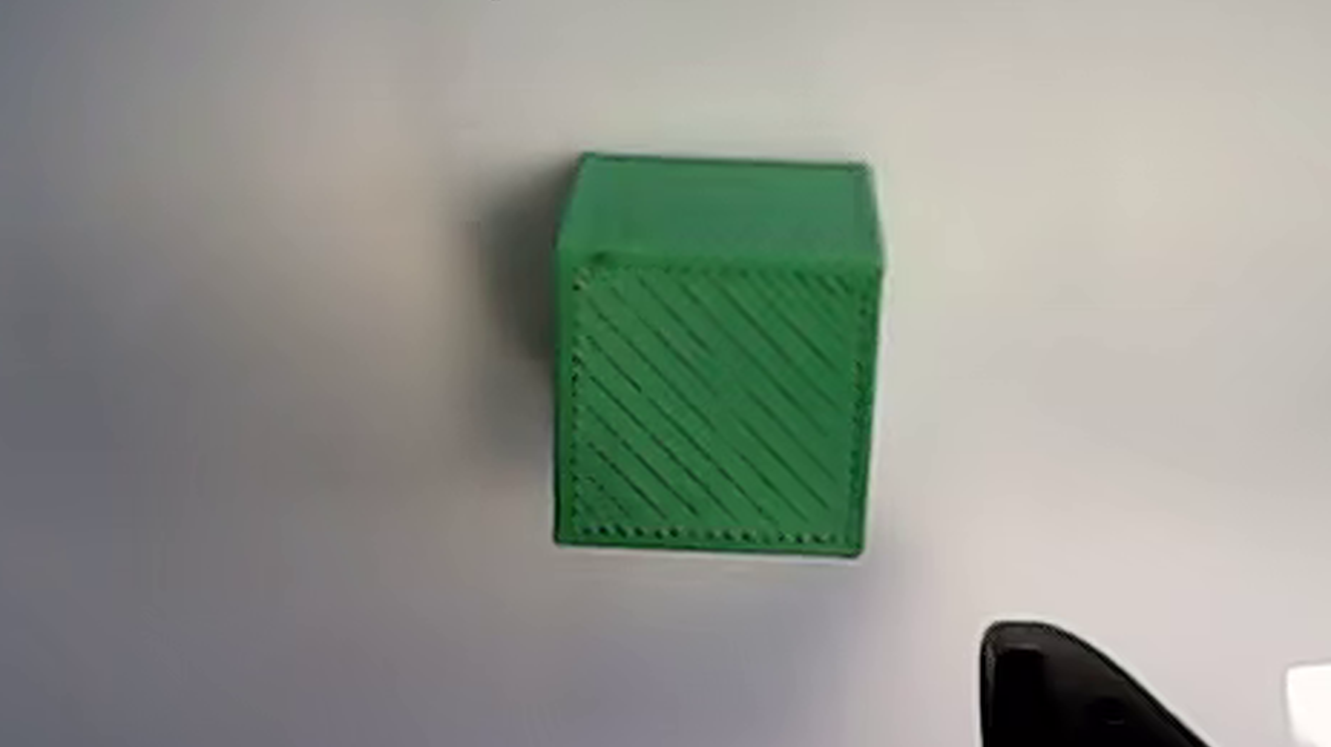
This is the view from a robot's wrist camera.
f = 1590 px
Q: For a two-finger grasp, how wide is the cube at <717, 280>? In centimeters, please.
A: roughly 2.0 centimeters
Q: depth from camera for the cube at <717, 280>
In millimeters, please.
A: 99 millimeters.
